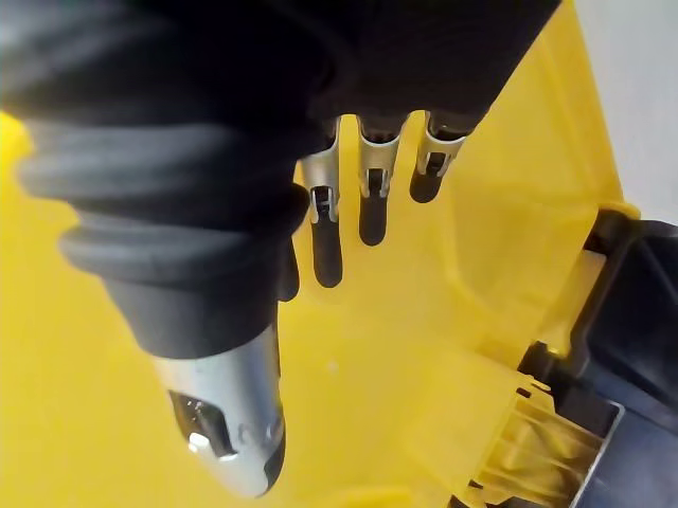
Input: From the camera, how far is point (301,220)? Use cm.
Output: 6.1
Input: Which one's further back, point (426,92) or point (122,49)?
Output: point (426,92)
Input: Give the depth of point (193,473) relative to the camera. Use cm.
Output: 12.9
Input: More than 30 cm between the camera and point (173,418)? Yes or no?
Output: no
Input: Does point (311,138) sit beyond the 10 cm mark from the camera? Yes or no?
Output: no
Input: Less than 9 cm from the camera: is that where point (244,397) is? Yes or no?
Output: yes
